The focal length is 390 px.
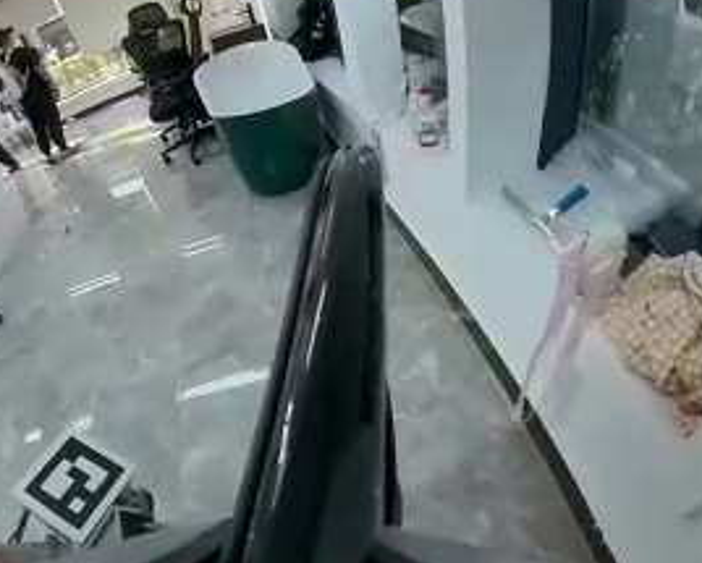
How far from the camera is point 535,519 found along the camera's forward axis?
34.31 inches

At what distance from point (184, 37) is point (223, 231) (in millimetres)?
1977

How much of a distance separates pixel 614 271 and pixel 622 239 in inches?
2.29

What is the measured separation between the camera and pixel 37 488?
0.595 ft

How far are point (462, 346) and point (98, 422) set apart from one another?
1.326 metres

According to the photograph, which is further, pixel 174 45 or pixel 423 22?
pixel 174 45

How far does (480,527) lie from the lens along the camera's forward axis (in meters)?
0.874

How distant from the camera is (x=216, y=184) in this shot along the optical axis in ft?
8.130

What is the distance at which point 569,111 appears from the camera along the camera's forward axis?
101.8 cm

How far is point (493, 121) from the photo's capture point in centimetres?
97.7

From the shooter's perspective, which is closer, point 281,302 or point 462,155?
point 462,155

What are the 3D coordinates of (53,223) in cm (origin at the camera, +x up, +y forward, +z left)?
(51.4, 256.8, 229.1)

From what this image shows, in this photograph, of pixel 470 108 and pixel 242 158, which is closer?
pixel 470 108

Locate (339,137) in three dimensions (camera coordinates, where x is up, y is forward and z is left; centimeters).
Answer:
(87.5, 237.4, 5.6)

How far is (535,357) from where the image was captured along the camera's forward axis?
0.917m

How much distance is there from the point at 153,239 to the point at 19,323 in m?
0.917

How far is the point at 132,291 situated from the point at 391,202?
1.313 m

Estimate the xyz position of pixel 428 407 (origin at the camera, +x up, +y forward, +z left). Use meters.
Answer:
(-0.368, 1.146, -0.237)

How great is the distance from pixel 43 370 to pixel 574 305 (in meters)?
1.989

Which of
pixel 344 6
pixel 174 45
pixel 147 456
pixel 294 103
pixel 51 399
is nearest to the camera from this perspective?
pixel 147 456

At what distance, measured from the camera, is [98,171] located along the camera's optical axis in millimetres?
3228

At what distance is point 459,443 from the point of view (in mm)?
1049

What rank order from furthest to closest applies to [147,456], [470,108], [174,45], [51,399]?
[174,45] → [51,399] → [147,456] → [470,108]
